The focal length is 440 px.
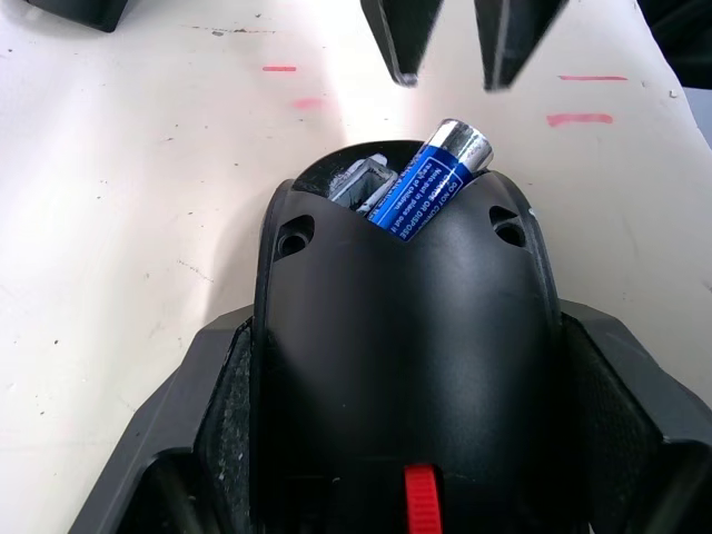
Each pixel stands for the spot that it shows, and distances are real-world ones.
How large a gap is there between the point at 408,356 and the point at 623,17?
16.4 cm

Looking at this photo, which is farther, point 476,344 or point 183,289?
point 183,289

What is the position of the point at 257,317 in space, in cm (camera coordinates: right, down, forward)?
(-1.9, 0.9, 8.2)

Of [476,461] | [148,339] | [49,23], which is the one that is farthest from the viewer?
[49,23]

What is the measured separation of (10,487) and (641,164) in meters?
0.174

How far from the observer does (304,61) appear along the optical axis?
151 millimetres

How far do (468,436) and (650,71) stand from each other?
0.144m

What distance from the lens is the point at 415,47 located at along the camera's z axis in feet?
0.320

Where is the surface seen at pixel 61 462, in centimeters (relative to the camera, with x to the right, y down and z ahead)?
(-6.2, 4.0, 8.8)

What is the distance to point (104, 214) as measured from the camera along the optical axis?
120 millimetres

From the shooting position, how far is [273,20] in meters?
0.163

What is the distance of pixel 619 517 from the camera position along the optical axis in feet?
0.208

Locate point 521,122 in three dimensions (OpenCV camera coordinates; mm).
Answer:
(50, -45, 134)

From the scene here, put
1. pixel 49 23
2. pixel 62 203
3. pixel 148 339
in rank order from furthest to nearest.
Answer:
1. pixel 49 23
2. pixel 62 203
3. pixel 148 339

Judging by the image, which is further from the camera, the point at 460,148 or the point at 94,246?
the point at 94,246

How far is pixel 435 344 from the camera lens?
2.94 inches

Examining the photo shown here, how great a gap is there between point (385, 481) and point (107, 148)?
0.126 m

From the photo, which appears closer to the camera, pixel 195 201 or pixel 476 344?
pixel 476 344

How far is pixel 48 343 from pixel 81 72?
0.339 ft

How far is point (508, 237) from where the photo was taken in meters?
0.091

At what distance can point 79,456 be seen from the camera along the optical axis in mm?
89

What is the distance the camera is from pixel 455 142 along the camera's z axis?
0.087 m

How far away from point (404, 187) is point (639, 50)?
0.124 meters
